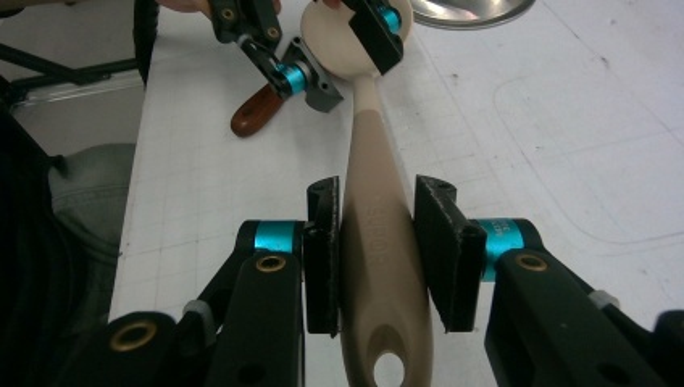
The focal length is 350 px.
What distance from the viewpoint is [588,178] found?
8.68 inches

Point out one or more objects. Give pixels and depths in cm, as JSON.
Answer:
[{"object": "matt cream spoon", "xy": [379, 234], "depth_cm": 8.4}]

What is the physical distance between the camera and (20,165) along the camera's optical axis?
33.4cm

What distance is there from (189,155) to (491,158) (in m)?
0.216

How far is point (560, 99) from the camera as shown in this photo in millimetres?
259

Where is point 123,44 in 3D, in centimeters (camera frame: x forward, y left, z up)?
(145.7, 91.5, 62.1)

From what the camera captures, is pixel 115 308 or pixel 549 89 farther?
pixel 549 89

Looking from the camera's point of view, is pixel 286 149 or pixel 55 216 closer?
pixel 286 149

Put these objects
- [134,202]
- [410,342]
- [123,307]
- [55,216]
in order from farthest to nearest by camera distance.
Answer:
[55,216]
[134,202]
[123,307]
[410,342]

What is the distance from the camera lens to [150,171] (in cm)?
25.6

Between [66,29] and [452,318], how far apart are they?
2086 millimetres

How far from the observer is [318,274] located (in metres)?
0.073

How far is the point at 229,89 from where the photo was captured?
0.298 metres

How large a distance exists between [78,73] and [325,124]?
1501 millimetres

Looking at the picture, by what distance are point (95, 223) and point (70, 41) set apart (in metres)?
1.697

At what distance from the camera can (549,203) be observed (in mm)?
213

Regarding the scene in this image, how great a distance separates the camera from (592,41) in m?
0.291

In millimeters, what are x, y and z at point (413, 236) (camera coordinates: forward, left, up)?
(88, -18, -11)
